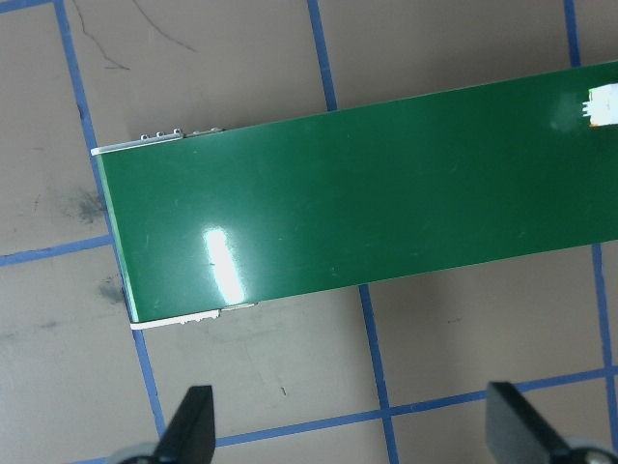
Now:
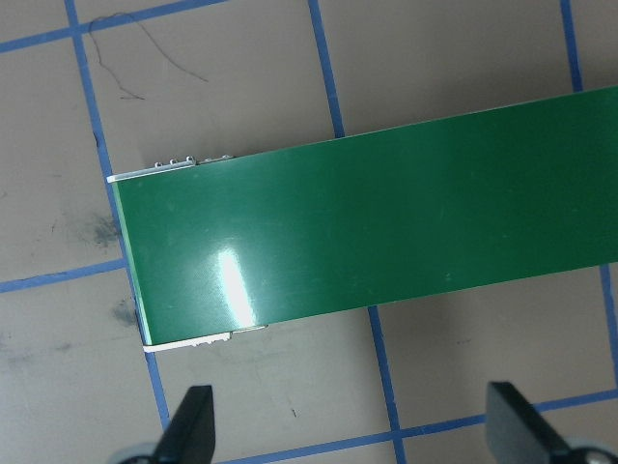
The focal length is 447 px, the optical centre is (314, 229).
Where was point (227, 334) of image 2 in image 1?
[216, 312]
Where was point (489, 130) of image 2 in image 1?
[485, 105]
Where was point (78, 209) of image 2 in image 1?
[62, 183]
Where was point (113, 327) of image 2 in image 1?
[99, 304]
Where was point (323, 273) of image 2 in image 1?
[315, 250]
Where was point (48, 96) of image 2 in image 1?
[29, 64]
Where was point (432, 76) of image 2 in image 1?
[427, 50]
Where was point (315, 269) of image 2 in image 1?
[306, 246]
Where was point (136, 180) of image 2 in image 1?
[122, 152]
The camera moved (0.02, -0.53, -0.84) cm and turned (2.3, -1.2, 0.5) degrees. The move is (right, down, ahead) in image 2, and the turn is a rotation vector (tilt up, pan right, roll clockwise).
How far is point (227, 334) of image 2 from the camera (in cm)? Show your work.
Match in image 1: (216, 312)
Lens distortion: small
Corrected for the turn = (216, 312) rotated by (-2.3, 1.2, -0.5) degrees = (226, 331)
Disparity in y = 331 − 334 = -3 px, too small to triangulate
Estimated depth ≈ 40.1 cm
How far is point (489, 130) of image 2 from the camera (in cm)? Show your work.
Match in image 1: (485, 105)
Lens distortion: small
Corrected for the turn = (485, 105) rotated by (-2.3, 1.2, -0.5) degrees = (493, 122)
Disparity in y = 122 − 130 = -8 px, too small to triangulate
Estimated depth ≈ 38.3 cm
